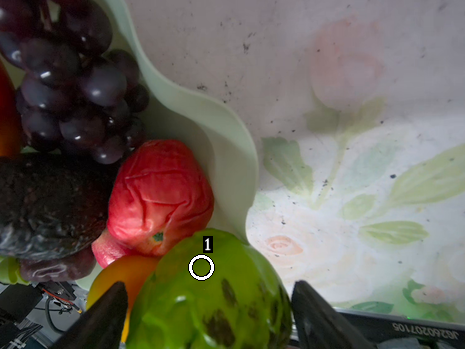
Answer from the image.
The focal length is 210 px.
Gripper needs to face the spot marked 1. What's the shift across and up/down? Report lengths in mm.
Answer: 2 mm to the left and 21 mm up should do it.
